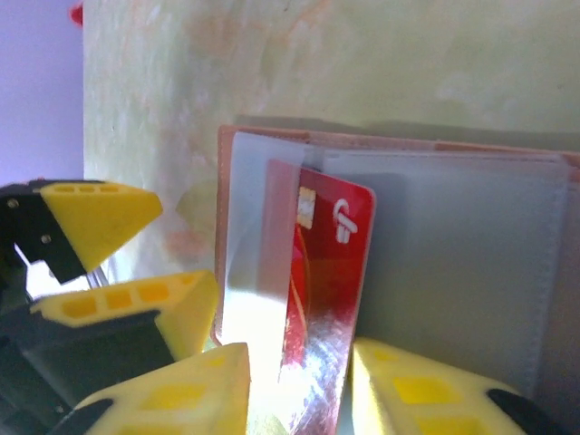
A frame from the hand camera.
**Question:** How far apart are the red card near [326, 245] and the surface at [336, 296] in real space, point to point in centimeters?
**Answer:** My estimate is 1.4 cm.

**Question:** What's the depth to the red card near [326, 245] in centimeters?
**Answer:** Estimated at 9.5 cm.

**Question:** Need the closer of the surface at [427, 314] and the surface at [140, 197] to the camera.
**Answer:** The surface at [427, 314] is the nearer one.

